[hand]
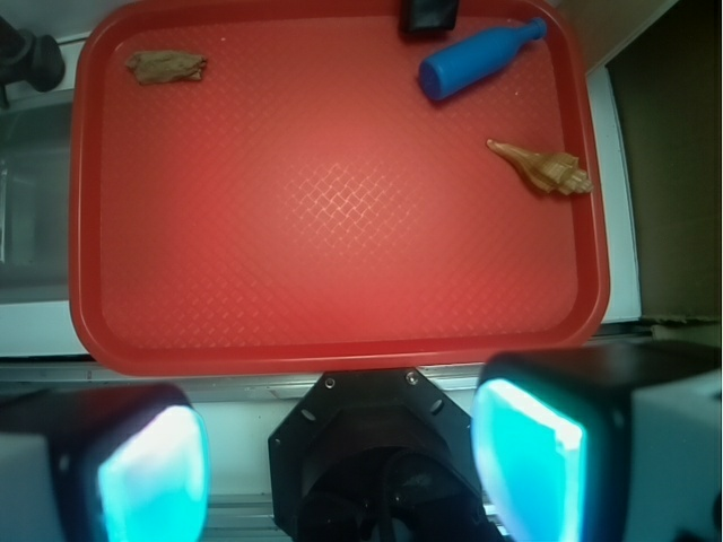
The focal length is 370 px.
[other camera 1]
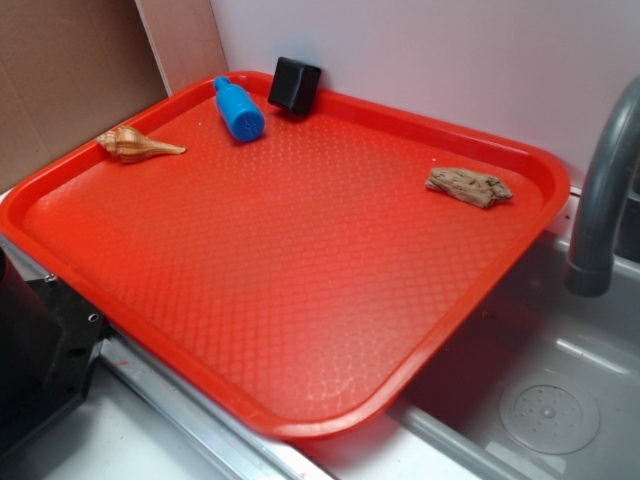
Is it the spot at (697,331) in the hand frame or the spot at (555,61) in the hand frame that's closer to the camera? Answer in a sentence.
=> In the depth comparison of the spot at (697,331) in the hand frame and the spot at (555,61) in the hand frame, the closer one is the spot at (697,331) in the hand frame.
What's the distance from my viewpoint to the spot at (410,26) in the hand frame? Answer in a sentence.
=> The distance from the camera to the spot at (410,26) in the hand frame is 11.9 in.
